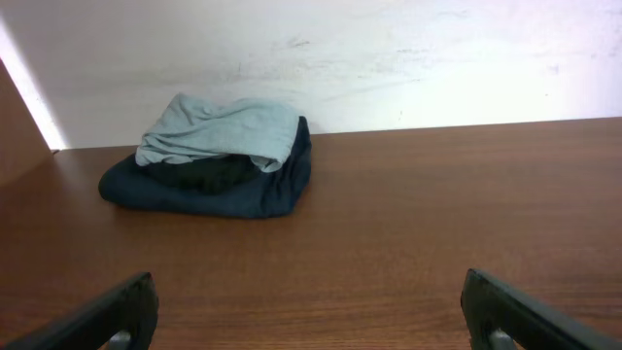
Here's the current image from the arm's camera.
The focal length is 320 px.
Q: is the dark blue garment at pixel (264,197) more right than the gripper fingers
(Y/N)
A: N
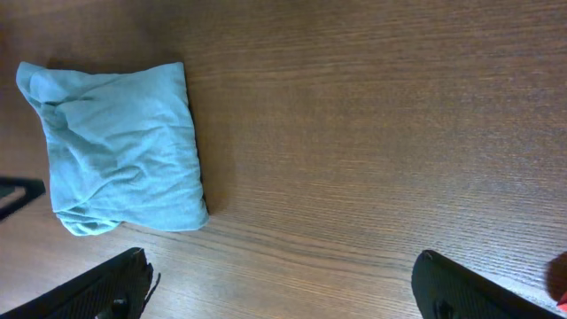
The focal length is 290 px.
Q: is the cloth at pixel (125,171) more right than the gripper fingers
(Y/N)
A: N
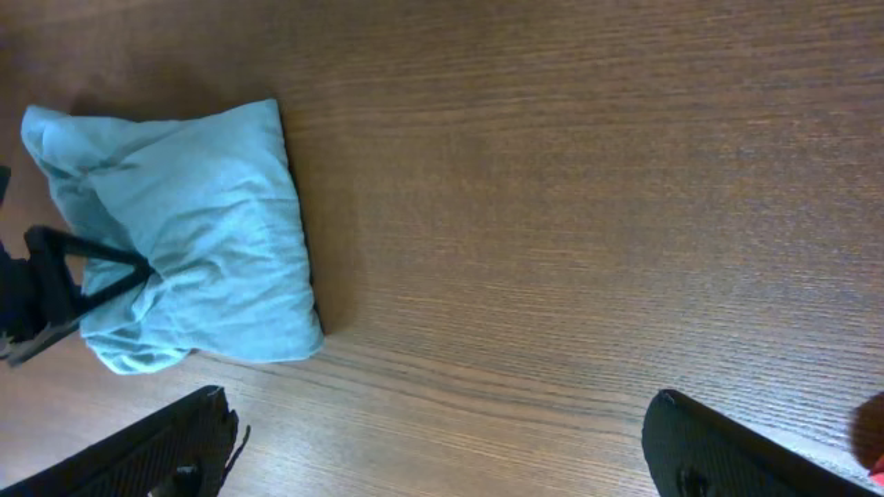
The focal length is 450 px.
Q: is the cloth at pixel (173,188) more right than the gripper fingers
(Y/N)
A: N
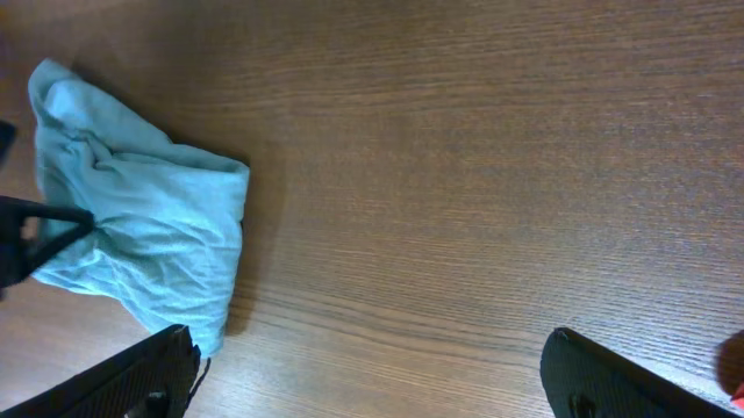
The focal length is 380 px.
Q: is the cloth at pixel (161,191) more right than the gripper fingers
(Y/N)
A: N
